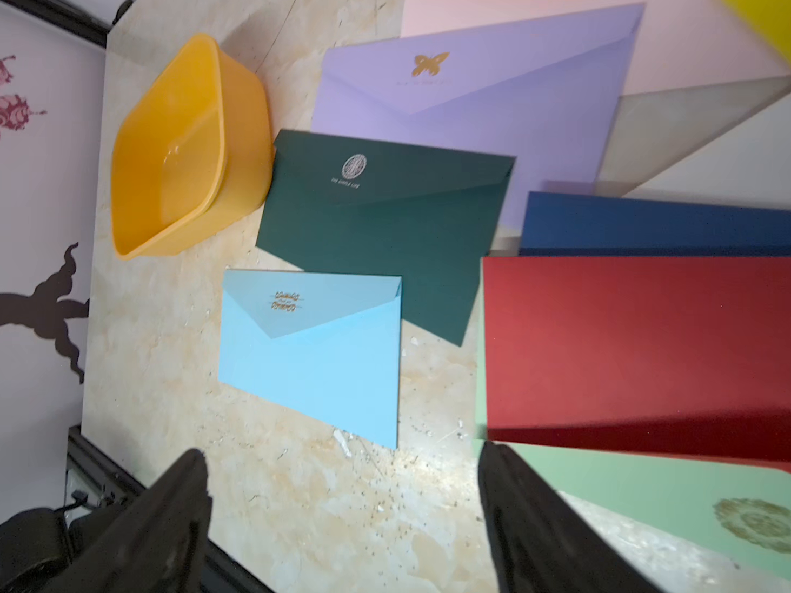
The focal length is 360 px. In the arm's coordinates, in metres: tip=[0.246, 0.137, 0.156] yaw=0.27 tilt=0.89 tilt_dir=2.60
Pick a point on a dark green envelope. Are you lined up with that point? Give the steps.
Dark green envelope: at (373, 207)
Going straight down, the gripper lands at: (510, 387)
Offset right in the picture ≈ -0.094 m
Offset up in the picture ≈ 0.112 m
Picture right, in the arm's axes = (cos(yaw), sin(yaw)) = (cos(0.27), sin(0.27)) = (0.964, 0.267)
Picture up, in the arm's axes = (-sin(yaw), cos(yaw)) = (-0.267, 0.964)
Move = offset right × picture right + offset up × picture up = -0.094 × (0.964, 0.267) + 0.112 × (-0.267, 0.964) = (-0.121, 0.083) m
Goal = tip + move = (0.246, 0.137) + (-0.121, 0.083) = (0.125, 0.220) m
Distance to move = √((-0.121)² + 0.083²) = 0.147 m
Lined up (within 0.02 m)? 0.147 ≥ 0.02, so no
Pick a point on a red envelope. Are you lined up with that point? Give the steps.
Red envelope: at (679, 356)
Going straight down, the gripper lands at: (510, 387)
Offset right in the picture ≈ 0.070 m
Offset up in the picture ≈ 0.021 m
Picture right, in the arm's axes = (cos(yaw), sin(yaw)) = (cos(0.27), sin(0.27)) = (0.964, 0.267)
Picture up, in the arm's axes = (-sin(yaw), cos(yaw)) = (-0.267, 0.964)
Move = offset right × picture right + offset up × picture up = 0.070 × (0.964, 0.267) + 0.021 × (-0.267, 0.964) = (0.062, 0.039) m
Goal = tip + move = (0.246, 0.137) + (0.062, 0.039) = (0.308, 0.176) m
Distance to move = √(0.062² + 0.039²) = 0.073 m
Lined up (within 0.02 m)? 0.073 ≥ 0.02, so no
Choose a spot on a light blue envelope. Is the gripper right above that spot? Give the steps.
Light blue envelope: at (308, 329)
Going straight down, the gripper lands at: (510, 387)
Offset right in the picture ≈ -0.163 m
Offset up in the picture ≈ 0.024 m
Picture right, in the arm's axes = (cos(yaw), sin(yaw)) = (cos(0.27), sin(0.27)) = (0.964, 0.267)
Picture up, in the arm's axes = (-sin(yaw), cos(yaw)) = (-0.267, 0.964)
Move = offset right × picture right + offset up × picture up = -0.163 × (0.964, 0.267) + 0.024 × (-0.267, 0.964) = (-0.164, -0.020) m
Goal = tip + move = (0.246, 0.137) + (-0.164, -0.020) = (0.082, 0.117) m
Distance to move = √((-0.164)² + (-0.020)²) = 0.165 m
Lined up (within 0.02 m)? 0.165 ≥ 0.02, so no
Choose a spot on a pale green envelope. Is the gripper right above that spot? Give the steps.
Pale green envelope: at (672, 493)
Going straight down, the gripper lands at: (510, 387)
Offset right in the picture ≈ 0.063 m
Offset up in the picture ≈ -0.033 m
Picture right, in the arm's axes = (cos(yaw), sin(yaw)) = (cos(0.27), sin(0.27)) = (0.964, 0.267)
Picture up, in the arm's axes = (-sin(yaw), cos(yaw)) = (-0.267, 0.964)
Move = offset right × picture right + offset up × picture up = 0.063 × (0.964, 0.267) + (-0.033) × (-0.267, 0.964) = (0.070, -0.015) m
Goal = tip + move = (0.246, 0.137) + (0.070, -0.015) = (0.316, 0.122) m
Distance to move = √(0.070² + (-0.015)²) = 0.072 m
Lined up (within 0.02 m)? 0.072 ≥ 0.02, so no
